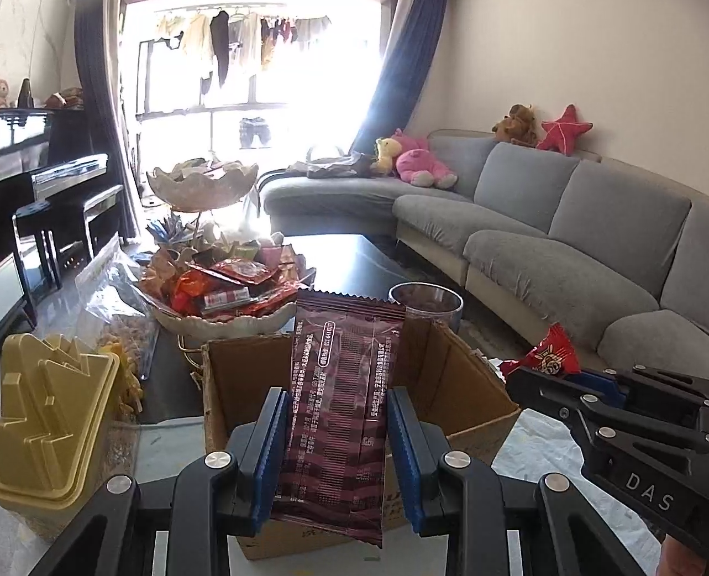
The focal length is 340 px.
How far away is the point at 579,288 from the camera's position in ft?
2.831

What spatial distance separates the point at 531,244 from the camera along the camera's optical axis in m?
1.160

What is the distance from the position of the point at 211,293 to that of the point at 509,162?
6.420 ft

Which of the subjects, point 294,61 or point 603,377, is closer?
point 603,377

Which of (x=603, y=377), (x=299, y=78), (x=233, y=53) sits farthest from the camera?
(x=299, y=78)

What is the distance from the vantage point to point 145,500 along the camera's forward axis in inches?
2.29

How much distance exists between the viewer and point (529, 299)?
1.016 meters

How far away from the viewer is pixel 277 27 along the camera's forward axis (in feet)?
8.154

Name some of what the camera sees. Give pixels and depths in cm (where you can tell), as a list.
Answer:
- red packet [553,357]: 14.2 cm
- long maroon snack packet [344,404]: 11.1 cm
- gold lidded bin [48,421]
- open cardboard box [457,371]: 32.0 cm

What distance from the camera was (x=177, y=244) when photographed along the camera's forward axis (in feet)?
2.465

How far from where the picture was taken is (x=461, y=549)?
1.93 inches

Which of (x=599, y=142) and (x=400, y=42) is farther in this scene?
(x=400, y=42)

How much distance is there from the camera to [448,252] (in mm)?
1509

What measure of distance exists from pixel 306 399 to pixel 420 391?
0.295 m

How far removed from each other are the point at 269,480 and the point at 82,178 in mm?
2174

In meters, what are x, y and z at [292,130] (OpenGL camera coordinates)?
(-0.742, 1.954, -3.824)

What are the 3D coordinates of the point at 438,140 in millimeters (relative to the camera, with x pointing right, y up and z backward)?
(696, 1211, -2551)

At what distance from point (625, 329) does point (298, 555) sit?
0.949 m
